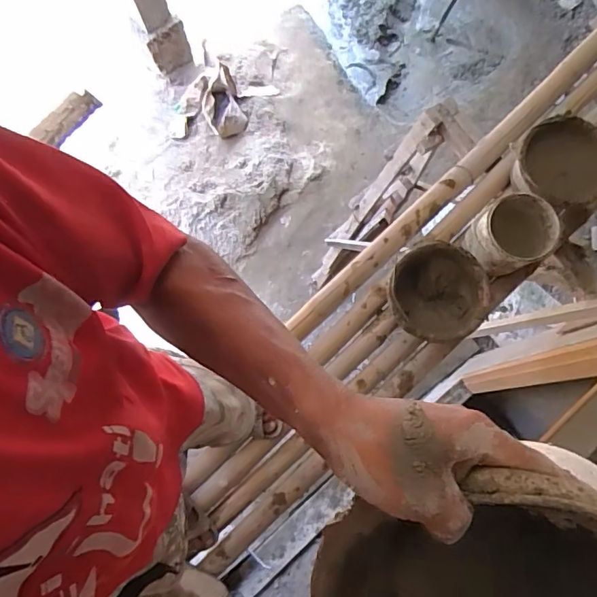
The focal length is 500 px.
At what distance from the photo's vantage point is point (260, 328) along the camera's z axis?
322 mm

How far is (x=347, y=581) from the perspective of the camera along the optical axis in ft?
1.117

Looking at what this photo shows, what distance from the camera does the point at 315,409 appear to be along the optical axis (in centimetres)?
28.0

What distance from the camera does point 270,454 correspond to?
1387 millimetres

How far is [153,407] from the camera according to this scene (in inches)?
17.98

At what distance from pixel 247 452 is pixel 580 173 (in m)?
1.175

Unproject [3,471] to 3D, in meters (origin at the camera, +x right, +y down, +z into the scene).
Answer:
(-0.127, 0.075, 0.215)

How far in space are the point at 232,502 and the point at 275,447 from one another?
0.190m

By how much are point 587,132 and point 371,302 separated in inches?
29.29

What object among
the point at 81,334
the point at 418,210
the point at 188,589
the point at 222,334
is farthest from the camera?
the point at 418,210

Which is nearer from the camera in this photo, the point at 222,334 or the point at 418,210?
the point at 222,334

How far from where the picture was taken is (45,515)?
245 millimetres

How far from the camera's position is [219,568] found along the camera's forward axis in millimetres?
1328

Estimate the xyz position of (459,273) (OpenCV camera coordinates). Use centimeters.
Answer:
(42.5, -6.5, 131.4)

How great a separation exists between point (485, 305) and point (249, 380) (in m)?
1.077

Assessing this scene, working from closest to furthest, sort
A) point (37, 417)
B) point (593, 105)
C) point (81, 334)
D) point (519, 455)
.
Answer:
1. point (37, 417)
2. point (519, 455)
3. point (81, 334)
4. point (593, 105)

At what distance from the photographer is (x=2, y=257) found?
0.231 metres

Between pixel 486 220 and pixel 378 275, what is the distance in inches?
12.64

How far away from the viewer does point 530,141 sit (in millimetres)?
1380

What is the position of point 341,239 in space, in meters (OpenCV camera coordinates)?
(0.223, -0.304, 2.578)

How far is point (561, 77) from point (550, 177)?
0.487m

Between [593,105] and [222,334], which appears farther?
[593,105]

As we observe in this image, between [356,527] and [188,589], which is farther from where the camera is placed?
[188,589]
